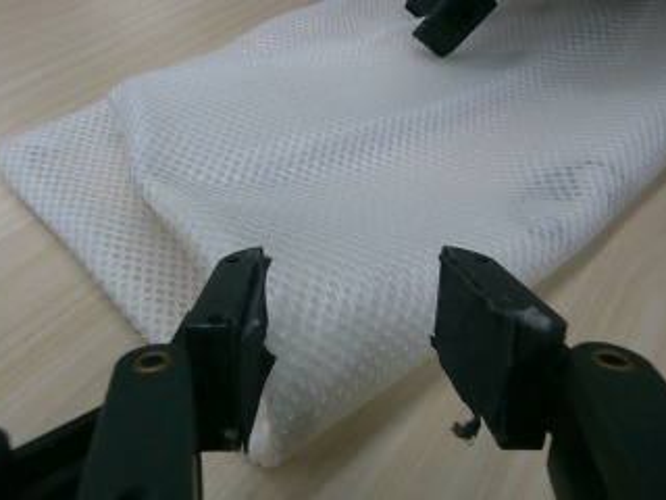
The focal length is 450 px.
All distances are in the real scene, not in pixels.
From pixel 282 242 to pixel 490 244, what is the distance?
7.6 cm

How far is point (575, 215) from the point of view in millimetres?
181

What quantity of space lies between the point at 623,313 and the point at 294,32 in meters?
0.213

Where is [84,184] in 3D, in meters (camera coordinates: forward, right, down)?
(0.188, -0.106, -0.028)

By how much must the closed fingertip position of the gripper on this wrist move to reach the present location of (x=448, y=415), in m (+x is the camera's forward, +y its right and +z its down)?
(0.032, 0.032, 0.046)

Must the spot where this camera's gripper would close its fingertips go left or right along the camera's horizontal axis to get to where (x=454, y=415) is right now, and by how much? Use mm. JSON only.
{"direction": "right", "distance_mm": 34}

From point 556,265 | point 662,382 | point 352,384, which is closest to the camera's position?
point 662,382

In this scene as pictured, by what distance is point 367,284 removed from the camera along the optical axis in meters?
0.128

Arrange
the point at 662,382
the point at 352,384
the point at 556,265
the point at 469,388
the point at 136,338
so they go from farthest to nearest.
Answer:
the point at 556,265 > the point at 136,338 > the point at 352,384 > the point at 469,388 > the point at 662,382

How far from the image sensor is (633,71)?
0.766 ft

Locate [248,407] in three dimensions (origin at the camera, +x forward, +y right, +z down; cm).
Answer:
(7.9, -1.5, 2.8)

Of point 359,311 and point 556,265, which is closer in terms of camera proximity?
point 359,311

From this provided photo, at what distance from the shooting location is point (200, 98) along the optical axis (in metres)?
0.211

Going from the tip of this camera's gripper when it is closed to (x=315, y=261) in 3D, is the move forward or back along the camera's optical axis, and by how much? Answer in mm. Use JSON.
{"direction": "forward", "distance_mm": 25}

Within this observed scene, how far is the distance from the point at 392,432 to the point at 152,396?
0.099m

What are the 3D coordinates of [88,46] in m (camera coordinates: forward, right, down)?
(0.251, -0.140, -0.116)

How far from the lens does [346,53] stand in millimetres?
244

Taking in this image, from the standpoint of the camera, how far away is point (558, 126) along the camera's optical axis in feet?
0.704

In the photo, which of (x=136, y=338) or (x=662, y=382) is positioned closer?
(x=662, y=382)

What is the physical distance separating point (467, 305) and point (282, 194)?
0.369ft

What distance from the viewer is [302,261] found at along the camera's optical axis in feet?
0.451

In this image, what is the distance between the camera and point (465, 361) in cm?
8.7

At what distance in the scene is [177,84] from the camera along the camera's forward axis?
21.8 cm

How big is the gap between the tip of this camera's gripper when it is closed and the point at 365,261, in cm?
2.9

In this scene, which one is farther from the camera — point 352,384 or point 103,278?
point 103,278

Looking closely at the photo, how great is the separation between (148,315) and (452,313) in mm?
107
